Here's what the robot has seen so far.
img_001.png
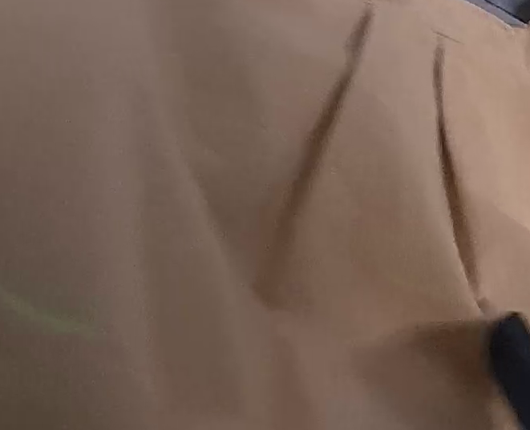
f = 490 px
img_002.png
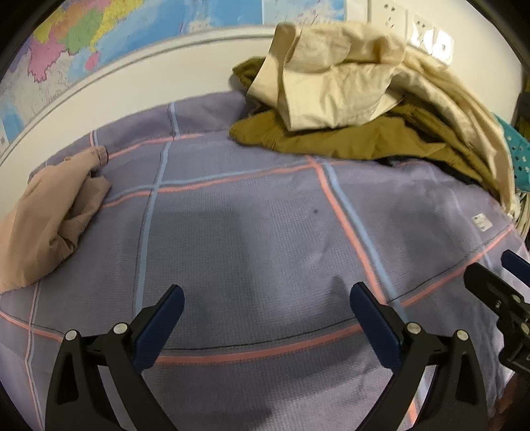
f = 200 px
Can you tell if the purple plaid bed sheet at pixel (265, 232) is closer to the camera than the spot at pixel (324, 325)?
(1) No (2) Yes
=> 1
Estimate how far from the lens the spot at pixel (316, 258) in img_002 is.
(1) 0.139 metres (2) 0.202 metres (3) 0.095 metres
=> 1
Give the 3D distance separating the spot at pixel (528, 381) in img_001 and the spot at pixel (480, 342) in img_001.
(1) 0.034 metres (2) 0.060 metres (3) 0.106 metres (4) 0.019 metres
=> 4
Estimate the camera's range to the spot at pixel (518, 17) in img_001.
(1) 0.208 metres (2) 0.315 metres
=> 2
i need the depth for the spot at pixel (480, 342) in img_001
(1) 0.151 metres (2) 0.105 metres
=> 2
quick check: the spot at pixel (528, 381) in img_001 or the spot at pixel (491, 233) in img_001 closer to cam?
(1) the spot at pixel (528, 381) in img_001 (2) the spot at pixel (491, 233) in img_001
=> 1
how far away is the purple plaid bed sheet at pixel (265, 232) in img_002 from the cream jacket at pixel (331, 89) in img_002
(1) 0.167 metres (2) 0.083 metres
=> 1
